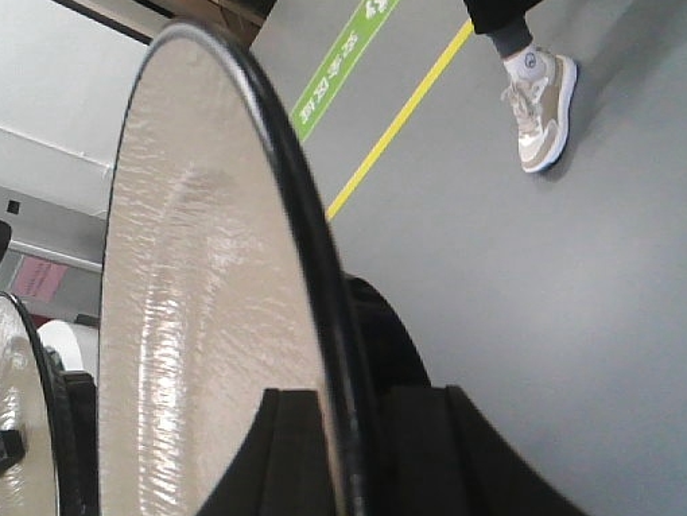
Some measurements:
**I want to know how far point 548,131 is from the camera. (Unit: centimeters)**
152.5 centimeters from the camera.

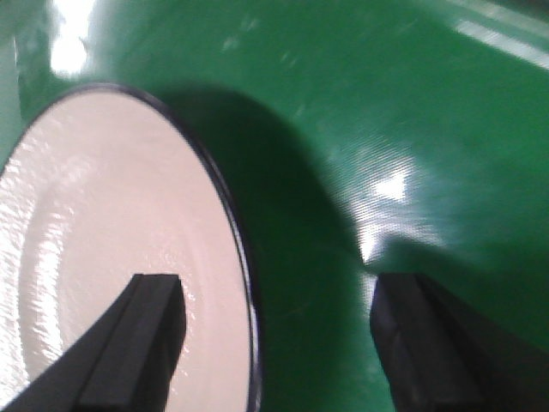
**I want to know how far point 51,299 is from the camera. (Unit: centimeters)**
25.7 centimeters from the camera.

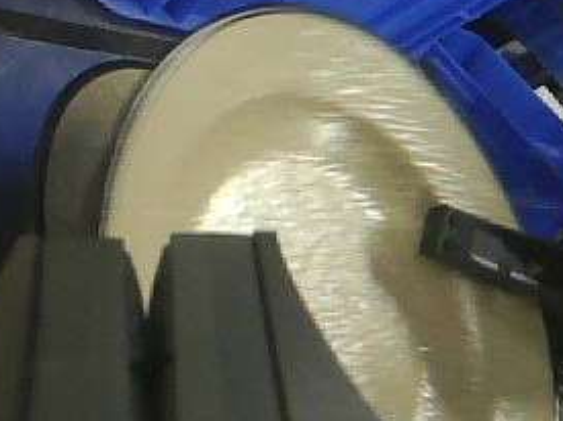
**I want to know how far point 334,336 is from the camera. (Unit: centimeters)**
39.7 centimeters from the camera.

